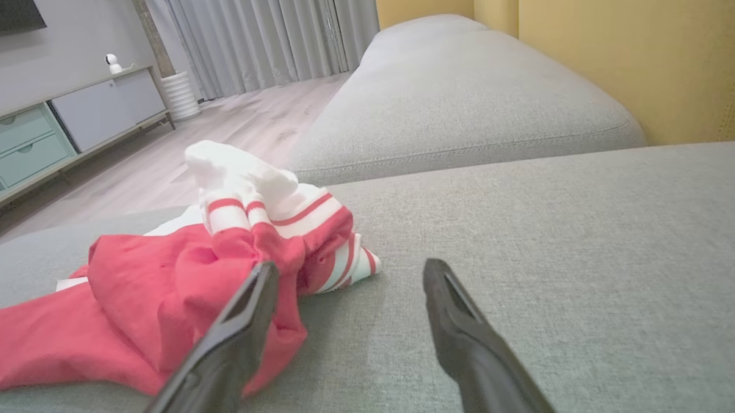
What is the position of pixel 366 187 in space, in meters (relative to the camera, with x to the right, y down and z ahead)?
(-0.001, -0.020, 0.388)

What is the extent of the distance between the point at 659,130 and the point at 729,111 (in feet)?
0.32

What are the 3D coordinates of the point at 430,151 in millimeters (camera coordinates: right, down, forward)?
(91, -79, 546)

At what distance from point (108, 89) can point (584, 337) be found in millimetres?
2865

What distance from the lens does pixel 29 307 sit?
24.0 centimetres

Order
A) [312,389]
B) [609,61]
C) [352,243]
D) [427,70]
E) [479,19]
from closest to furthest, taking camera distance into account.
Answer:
1. [312,389]
2. [352,243]
3. [609,61]
4. [427,70]
5. [479,19]

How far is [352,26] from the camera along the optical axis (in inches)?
133.28

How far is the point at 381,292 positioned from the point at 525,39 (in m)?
1.33

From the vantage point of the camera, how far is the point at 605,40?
703 mm

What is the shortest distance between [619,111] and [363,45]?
3.21 meters

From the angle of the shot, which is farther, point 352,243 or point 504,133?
point 504,133

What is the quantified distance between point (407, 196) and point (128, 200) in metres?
1.74

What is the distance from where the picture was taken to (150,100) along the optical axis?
8.711 feet

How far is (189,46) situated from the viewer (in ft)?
11.90

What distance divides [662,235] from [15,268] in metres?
0.61

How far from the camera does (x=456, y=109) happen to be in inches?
23.61

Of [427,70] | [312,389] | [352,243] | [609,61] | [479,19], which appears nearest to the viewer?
[312,389]

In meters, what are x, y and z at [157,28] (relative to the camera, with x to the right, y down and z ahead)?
(-1.743, -1.475, 3.019)

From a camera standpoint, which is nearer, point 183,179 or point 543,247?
point 543,247

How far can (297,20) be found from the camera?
11.200ft

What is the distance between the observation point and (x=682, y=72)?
49.5 cm

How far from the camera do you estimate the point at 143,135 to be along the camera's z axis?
2940 mm

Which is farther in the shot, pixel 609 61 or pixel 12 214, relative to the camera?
pixel 12 214
